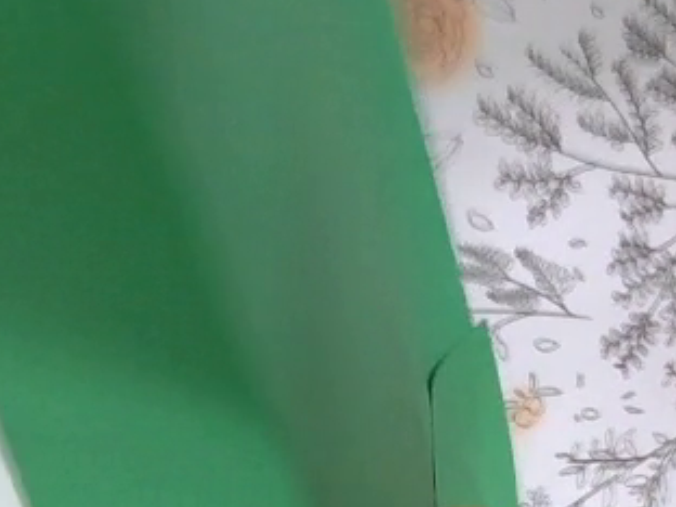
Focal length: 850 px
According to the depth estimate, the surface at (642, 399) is 223 millimetres from the camera.
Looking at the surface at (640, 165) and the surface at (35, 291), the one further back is the surface at (640, 165).
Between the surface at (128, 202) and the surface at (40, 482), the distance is 58 millimetres.
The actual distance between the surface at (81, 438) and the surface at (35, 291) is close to 31 millimetres.
